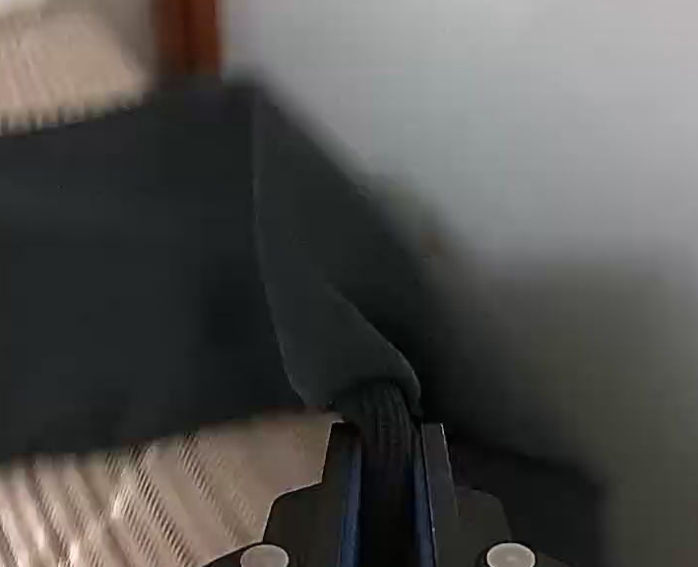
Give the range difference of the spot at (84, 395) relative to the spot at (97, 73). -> Roughly -145 millimetres.
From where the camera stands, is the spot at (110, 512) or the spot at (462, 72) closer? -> The spot at (110, 512) is the nearer one.
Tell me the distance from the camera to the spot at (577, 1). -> Around 213 millimetres.
